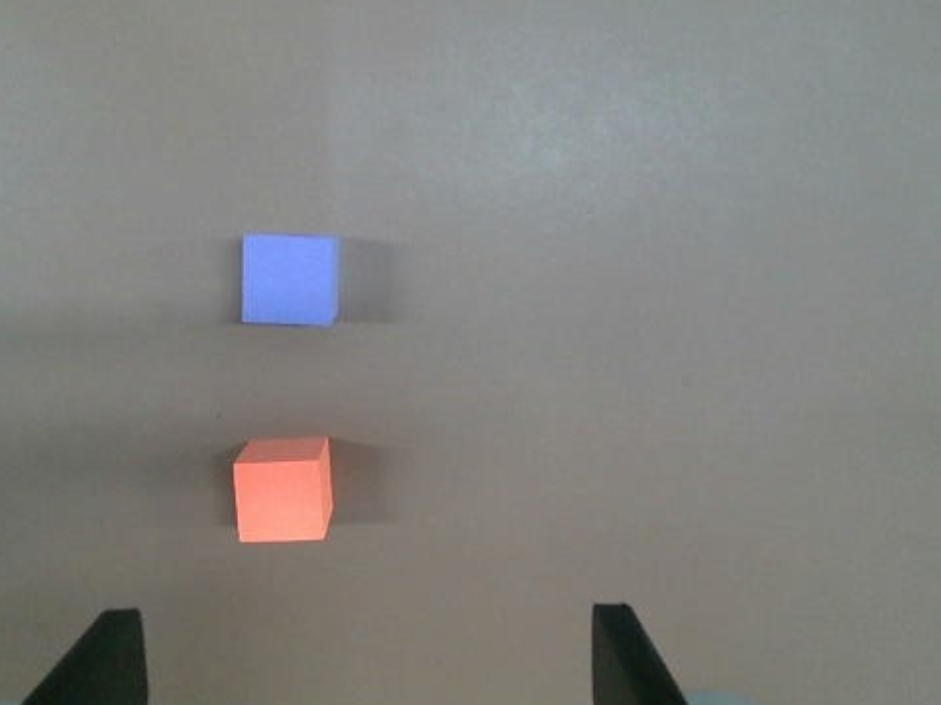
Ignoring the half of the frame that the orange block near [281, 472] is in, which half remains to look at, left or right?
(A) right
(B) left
A

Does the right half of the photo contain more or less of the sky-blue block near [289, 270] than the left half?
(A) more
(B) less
B

